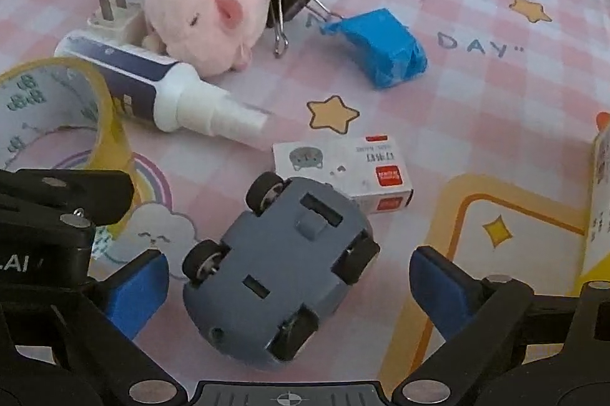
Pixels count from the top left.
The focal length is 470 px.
How far does the spray bottle seen at (165, 87) lie from the point of view of this shot in mm? No need to be exact.
=> 193 mm from the camera.
What's the minimum gripper opening that fits around the upturned toy car seen at (284, 277) in mm? No need to be exact.
=> About 39 mm.
Measure how far the upturned toy car seen at (284, 277) and the spray bottle seen at (165, 87) are from each other. [mm] No need to be exact.
=> It's about 104 mm.
